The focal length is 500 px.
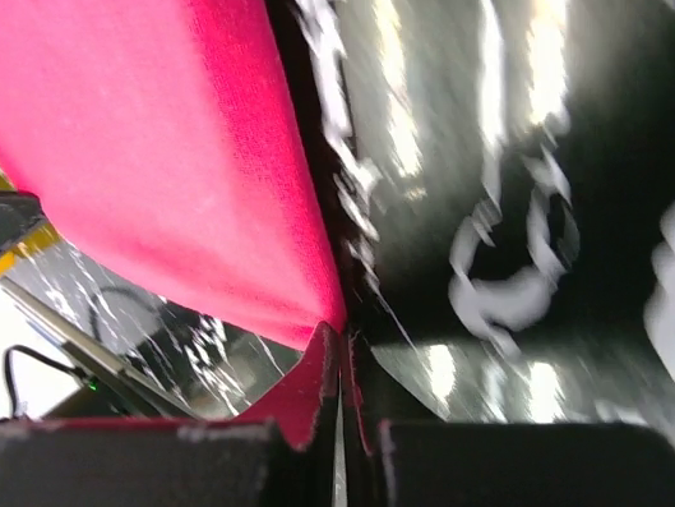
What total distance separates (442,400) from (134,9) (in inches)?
4.96

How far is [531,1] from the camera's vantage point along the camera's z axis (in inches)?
2.80

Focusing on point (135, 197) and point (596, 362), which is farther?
point (135, 197)

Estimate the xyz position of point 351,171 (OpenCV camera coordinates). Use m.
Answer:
(0.003, -0.018, 0.114)

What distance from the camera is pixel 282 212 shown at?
0.126 m

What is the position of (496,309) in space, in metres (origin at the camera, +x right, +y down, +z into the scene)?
(0.034, 0.012, 0.107)

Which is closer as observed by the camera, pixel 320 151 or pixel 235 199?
pixel 320 151

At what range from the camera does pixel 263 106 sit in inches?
4.33

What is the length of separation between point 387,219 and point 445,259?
0.054ft

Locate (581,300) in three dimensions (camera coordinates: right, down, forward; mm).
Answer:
(45, 9, 92)

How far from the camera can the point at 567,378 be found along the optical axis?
10.4cm

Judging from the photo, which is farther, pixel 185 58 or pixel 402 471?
pixel 185 58

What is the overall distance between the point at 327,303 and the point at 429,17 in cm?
7.8

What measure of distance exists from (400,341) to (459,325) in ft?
0.079

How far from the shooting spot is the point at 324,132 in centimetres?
11.2

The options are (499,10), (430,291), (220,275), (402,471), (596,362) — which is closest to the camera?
(402,471)

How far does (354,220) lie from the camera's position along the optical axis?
12.2cm

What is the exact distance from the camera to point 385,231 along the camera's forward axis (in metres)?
0.117

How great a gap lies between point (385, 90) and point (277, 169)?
0.113ft

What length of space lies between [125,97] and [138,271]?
0.324 feet

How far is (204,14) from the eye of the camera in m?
0.102

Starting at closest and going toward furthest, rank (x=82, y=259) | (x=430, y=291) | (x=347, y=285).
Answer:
(x=430, y=291) < (x=347, y=285) < (x=82, y=259)

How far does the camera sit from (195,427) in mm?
34
